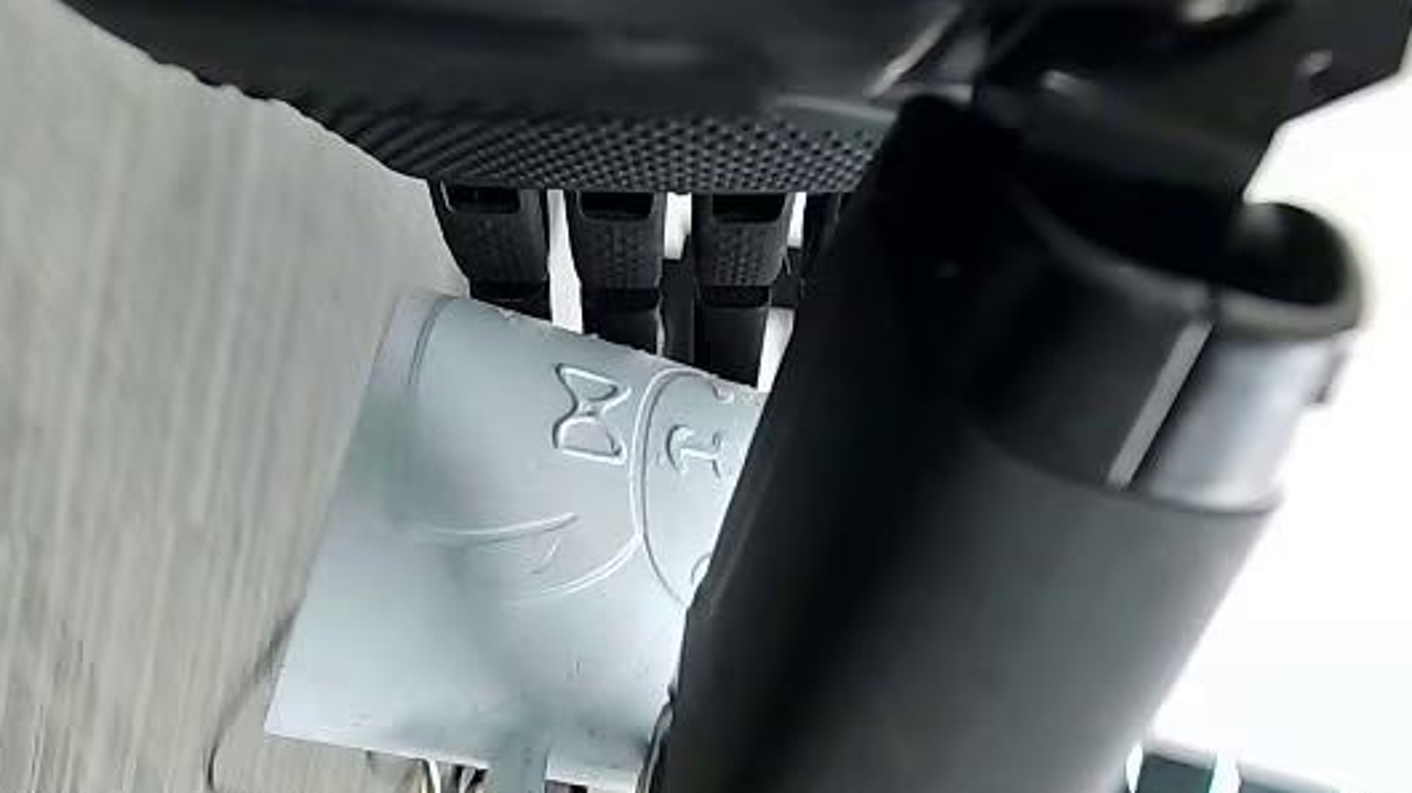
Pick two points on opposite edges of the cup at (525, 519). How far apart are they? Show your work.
True size ≈ 6.2 cm
Edge pixels: (448, 763), (583, 337)
Size in the image = √((583 - 448)² + (763 - 337)²) = 447 px
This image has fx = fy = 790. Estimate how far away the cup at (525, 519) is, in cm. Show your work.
Depth = focal length × true size / size in the image = 790 × 6.2 / 447 = 11.0 cm
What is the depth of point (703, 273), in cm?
13.8
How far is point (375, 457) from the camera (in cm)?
10.9
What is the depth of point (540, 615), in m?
0.107
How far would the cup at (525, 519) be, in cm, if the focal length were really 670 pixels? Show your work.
Depth = focal length × true size / size in the image = 670 × 6.2 / 447 = 9.3 cm
